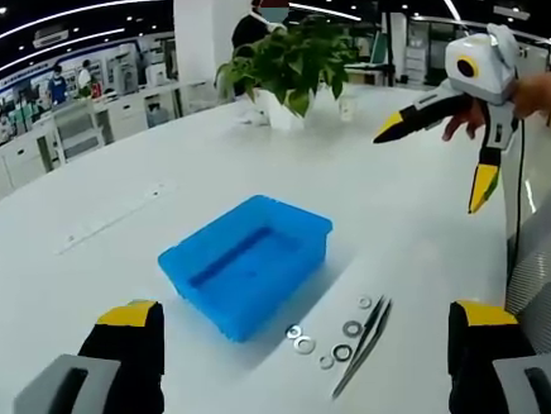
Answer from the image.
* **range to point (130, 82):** 255.6 cm
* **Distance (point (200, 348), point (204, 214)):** 23.9 cm
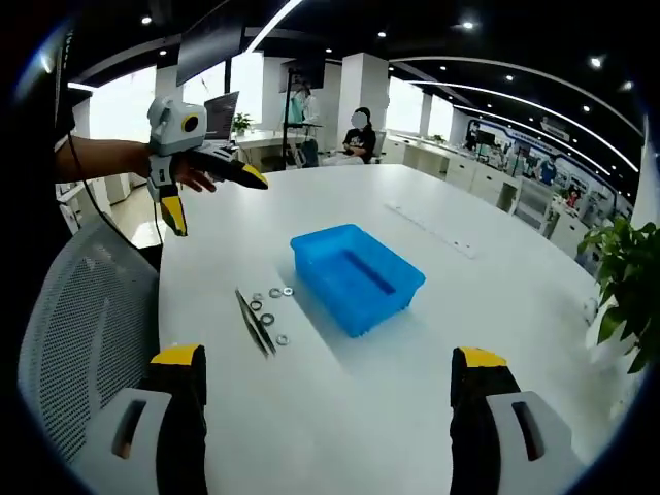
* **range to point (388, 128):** 427.1 cm
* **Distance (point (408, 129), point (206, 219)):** 546.1 cm
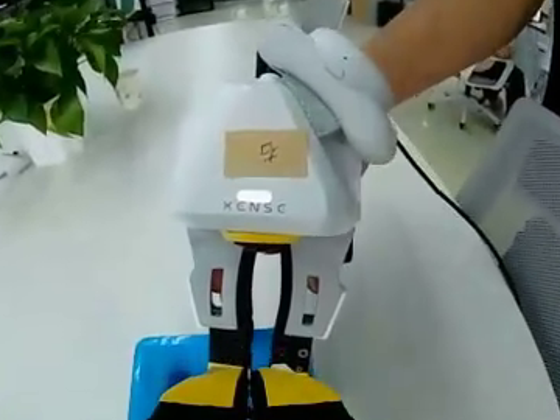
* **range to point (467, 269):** 30.1 cm
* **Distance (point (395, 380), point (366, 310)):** 7.1 cm
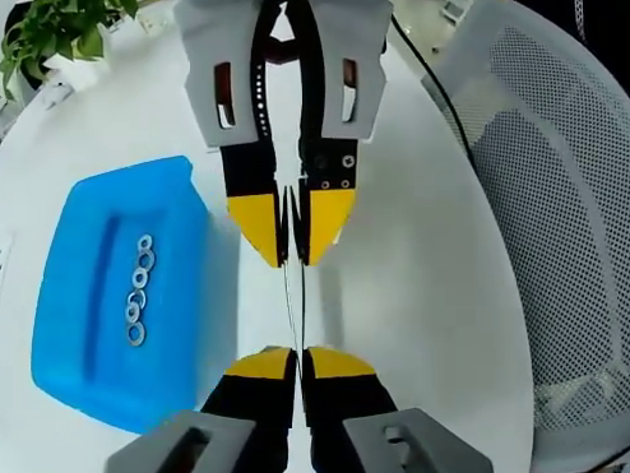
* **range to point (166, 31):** 46.1 cm
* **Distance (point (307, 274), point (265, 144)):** 9.4 cm
